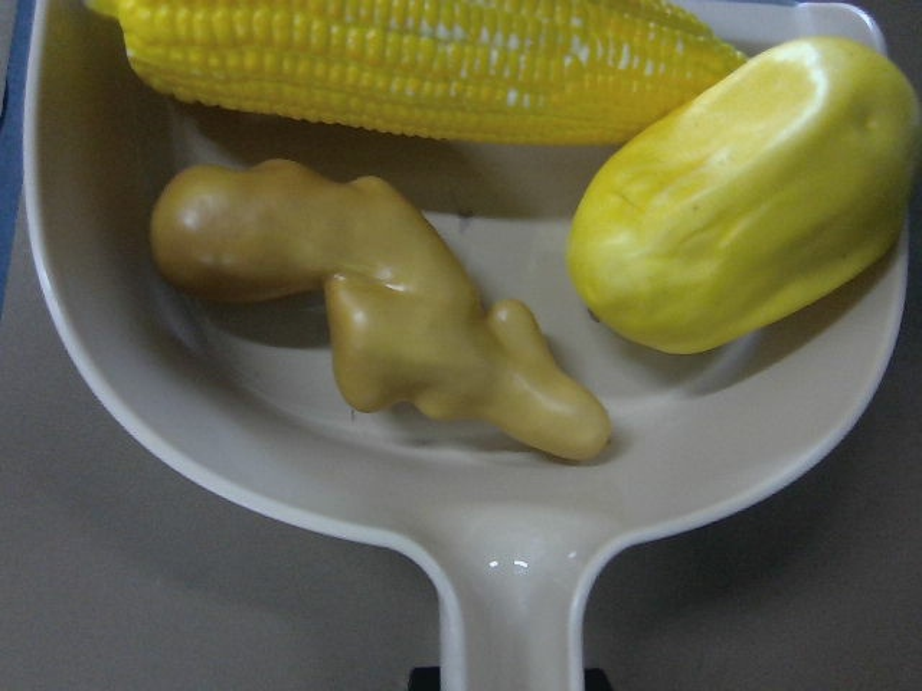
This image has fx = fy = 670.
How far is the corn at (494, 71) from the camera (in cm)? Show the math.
True size ≈ 14.7 cm
Edge pixels: (137, 71), (728, 71)
Size in pixels = 728 − 137 = 591 px
Depth = focal length × true size ÷ size in pixels = 670 × 14.7 ÷ 591 = 16.7 cm
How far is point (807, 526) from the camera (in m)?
0.213
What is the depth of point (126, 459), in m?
0.198
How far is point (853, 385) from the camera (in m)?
0.164
